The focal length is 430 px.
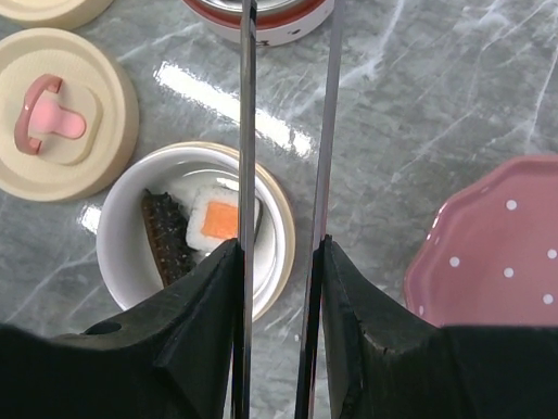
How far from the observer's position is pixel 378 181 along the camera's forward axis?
284 mm

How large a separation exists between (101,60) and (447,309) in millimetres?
279

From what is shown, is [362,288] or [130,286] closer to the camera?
[362,288]

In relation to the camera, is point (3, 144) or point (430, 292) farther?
point (3, 144)

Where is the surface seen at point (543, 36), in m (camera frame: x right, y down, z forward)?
(0.174, -0.114, 0.268)

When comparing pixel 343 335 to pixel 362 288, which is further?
pixel 362 288

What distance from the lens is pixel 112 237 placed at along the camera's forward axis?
0.826 ft

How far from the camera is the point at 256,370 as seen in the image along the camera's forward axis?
29.9 centimetres

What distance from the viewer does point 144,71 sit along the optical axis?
0.973 feet

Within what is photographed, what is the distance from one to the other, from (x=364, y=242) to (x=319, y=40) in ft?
0.46

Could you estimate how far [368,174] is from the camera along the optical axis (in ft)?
0.93

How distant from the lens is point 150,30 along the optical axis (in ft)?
0.97

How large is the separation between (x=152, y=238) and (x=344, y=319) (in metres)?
0.20

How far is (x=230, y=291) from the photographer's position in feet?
0.37

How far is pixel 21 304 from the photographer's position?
315 mm

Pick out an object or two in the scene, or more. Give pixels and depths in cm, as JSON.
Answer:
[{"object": "white bowl tier", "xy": [132, 233], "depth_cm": 26.5}, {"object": "pink scalloped plate", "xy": [531, 241], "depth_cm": 26.7}]

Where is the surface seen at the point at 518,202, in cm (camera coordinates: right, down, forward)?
(15.3, -0.4, 26.6)

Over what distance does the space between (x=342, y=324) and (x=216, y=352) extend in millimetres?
31
